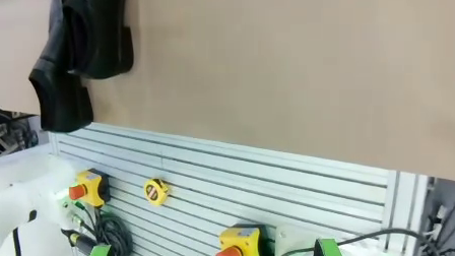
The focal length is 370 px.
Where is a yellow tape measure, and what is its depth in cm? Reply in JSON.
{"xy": [155, 189], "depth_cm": 81.8}
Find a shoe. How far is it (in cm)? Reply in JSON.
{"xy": [100, 39], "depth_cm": 51.0}
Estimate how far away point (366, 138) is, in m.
0.388
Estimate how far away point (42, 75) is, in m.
0.608
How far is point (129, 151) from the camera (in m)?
0.876
